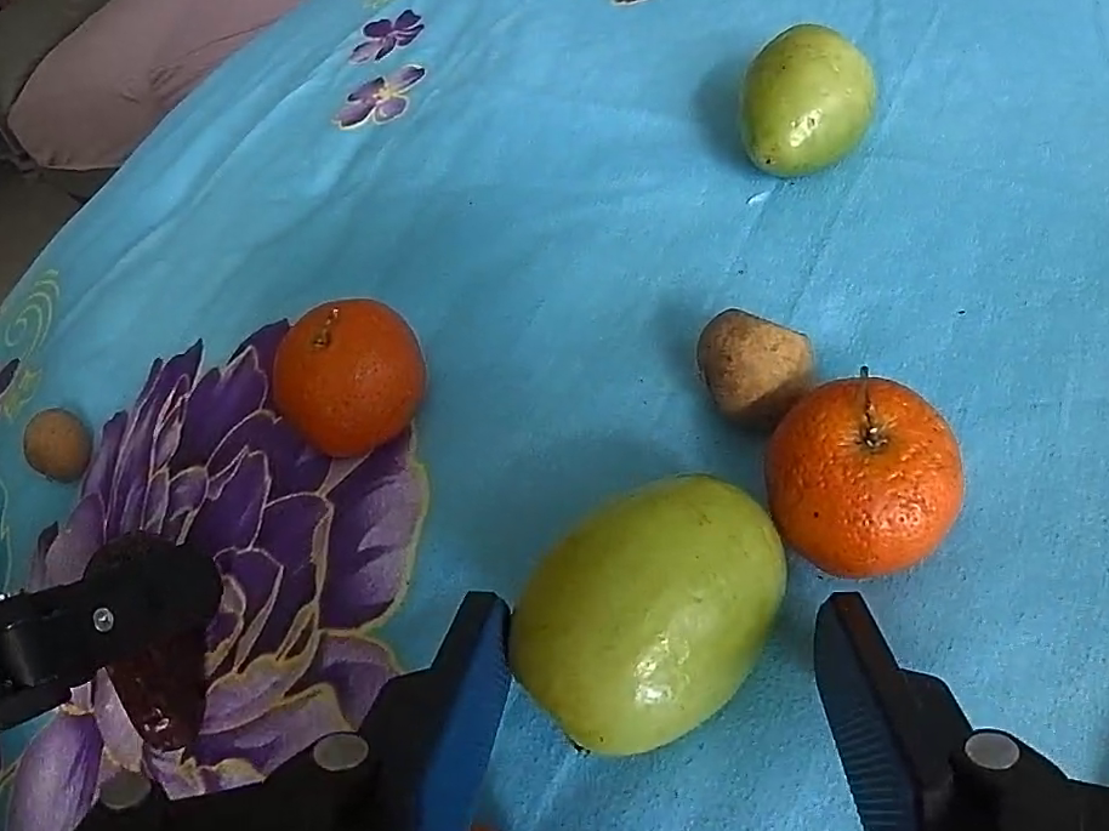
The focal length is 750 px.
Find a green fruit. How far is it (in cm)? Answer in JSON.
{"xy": [643, 622], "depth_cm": 10.3}
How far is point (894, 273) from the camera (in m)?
0.17
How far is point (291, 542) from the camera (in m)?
0.16
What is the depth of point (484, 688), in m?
0.10
